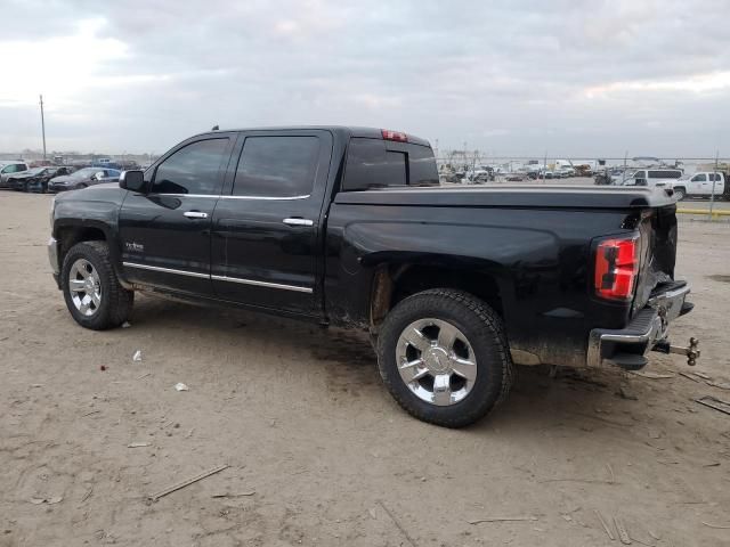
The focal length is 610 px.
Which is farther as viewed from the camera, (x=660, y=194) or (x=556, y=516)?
(x=660, y=194)

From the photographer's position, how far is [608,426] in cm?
393

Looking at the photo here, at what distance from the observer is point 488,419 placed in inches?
156

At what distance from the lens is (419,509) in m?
2.97

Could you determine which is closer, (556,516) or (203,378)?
(556,516)

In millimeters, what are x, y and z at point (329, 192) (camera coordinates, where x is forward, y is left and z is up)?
(4262, 249, 565)

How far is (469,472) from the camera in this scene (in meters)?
3.33

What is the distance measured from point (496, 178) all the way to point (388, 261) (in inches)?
1511

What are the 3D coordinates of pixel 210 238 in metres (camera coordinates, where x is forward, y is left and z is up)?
(4.79, 1.20, 0.27)

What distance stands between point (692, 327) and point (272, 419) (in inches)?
171

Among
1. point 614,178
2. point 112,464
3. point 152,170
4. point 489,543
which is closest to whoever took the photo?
point 489,543

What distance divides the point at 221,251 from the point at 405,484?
94.3 inches

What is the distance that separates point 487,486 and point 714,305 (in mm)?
5036

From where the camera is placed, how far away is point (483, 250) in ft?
11.7

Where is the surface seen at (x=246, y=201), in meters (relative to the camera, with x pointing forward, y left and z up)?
(4.62, 0.89, 0.54)

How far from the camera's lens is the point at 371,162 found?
15.2 feet

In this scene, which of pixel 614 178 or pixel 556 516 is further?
pixel 614 178

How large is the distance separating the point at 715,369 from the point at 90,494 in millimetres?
4567

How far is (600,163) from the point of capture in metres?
33.2

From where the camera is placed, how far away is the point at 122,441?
3.61 meters

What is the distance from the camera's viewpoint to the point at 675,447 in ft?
12.0

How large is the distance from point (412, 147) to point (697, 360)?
298 centimetres

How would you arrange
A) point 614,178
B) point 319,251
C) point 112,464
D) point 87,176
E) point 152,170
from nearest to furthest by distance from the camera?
point 112,464 < point 319,251 < point 152,170 < point 87,176 < point 614,178
